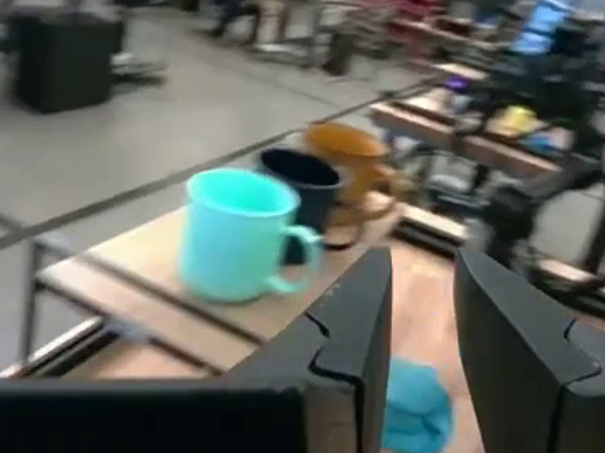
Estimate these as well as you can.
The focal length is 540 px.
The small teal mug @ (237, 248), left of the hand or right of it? Left
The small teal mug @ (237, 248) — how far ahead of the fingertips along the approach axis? 274 mm
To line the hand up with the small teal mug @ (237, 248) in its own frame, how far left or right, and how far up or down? Left: 123 mm, down: 135 mm
